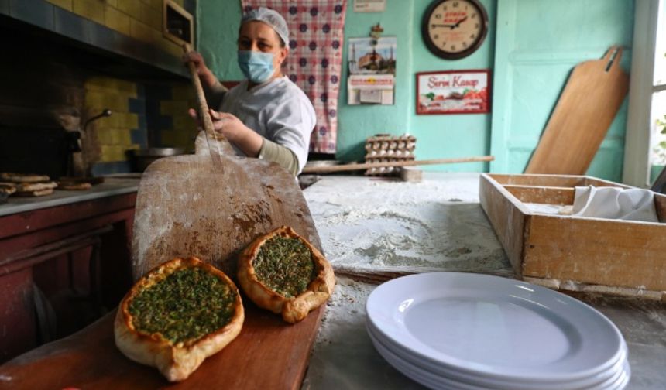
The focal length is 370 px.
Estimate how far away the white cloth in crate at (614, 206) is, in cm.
137.4
